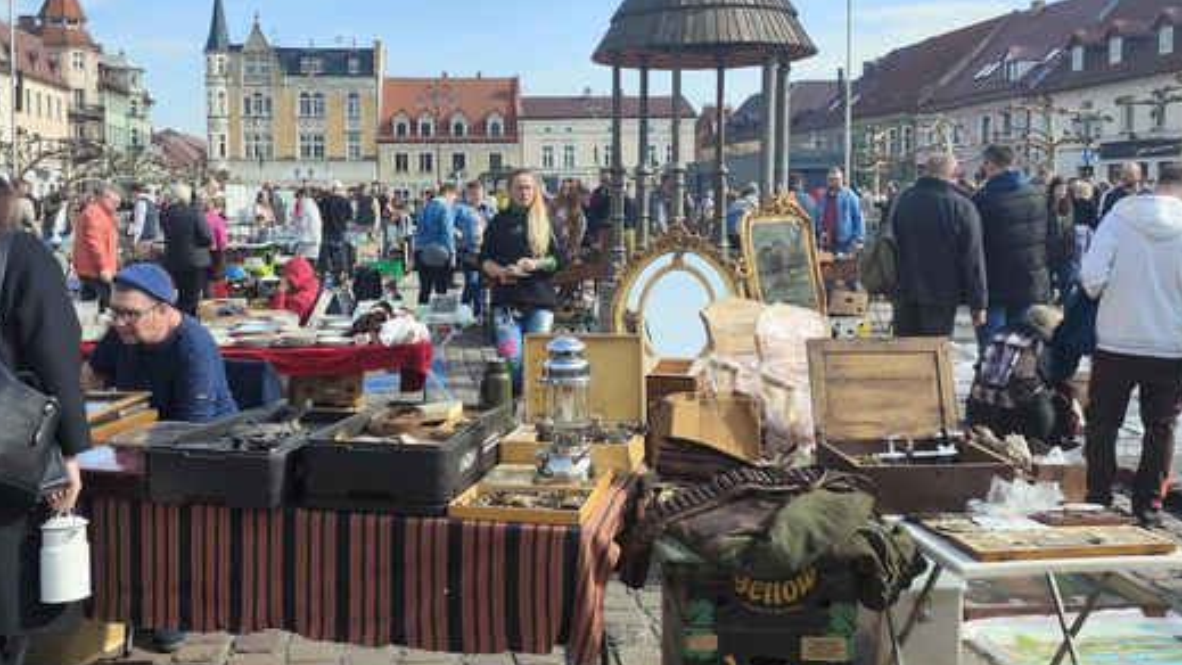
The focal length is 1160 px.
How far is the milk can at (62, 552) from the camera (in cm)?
305.1
